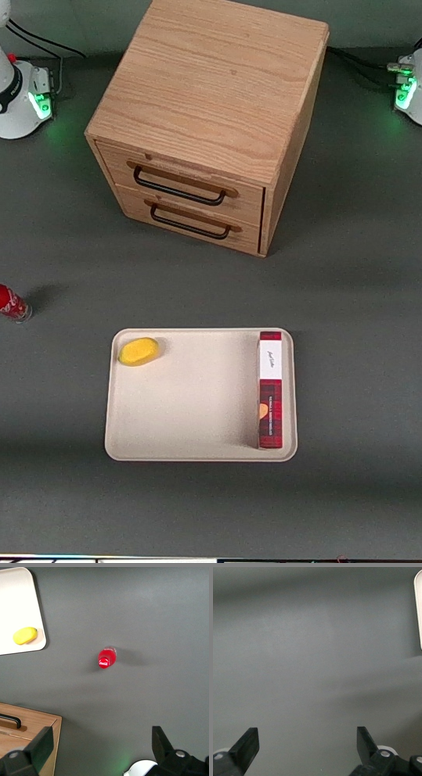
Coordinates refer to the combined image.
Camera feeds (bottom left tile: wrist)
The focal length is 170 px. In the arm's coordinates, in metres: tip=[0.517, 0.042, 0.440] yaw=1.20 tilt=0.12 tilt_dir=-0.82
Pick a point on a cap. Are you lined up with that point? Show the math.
Cap: at (103, 661)
Spot straight below the gripper: (114, 659)
Error right in the picture ≈ -0.026 m
Error up in the picture ≈ 0.012 m
Picture right, in the arm's axes = (cos(yaw), sin(yaw)) = (cos(1.20), sin(1.20)) = (0.362, 0.932)
Picture up, in the arm's axes = (-sin(yaw), cos(yaw)) = (-0.932, 0.362)
Move = error right × picture right + error up × picture up = -0.026 × (0.362, 0.932) + 0.012 × (-0.932, 0.362) = (-0.021, -0.020) m
Goal = tip + move = (0.517, 0.042) + (-0.021, -0.020) = (0.496, 0.022) m
Length of the move = √((-0.021)² + (-0.020)²) = 0.029 m
Lined up (within 0.02 m)? 0.029 ≥ 0.02, so no
